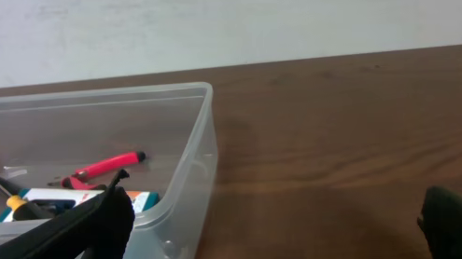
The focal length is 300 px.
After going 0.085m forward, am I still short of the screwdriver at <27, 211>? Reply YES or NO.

YES

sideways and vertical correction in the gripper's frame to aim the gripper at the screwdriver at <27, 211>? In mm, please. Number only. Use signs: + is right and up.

(-213, -122)

